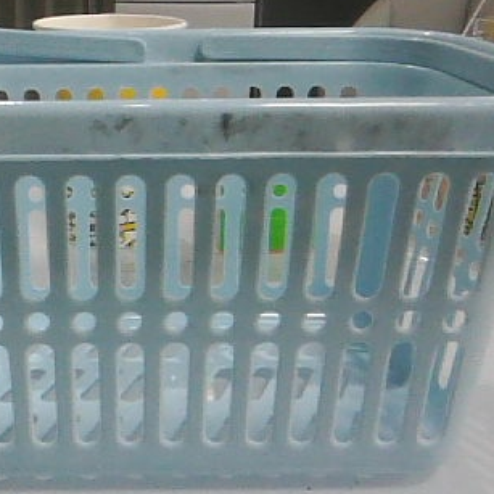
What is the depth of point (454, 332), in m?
0.331
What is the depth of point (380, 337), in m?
0.329
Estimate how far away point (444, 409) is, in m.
0.352
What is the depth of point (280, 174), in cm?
29.5
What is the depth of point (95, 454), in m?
0.356
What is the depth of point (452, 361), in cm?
34.0
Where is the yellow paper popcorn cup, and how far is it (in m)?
(94, 20), 0.680 m
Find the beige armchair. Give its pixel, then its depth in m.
(462, 4), 1.629 m
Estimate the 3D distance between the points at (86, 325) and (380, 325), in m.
0.122
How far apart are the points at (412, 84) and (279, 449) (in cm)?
23.4
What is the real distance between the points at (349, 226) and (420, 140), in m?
0.044
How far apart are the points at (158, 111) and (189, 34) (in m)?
0.231
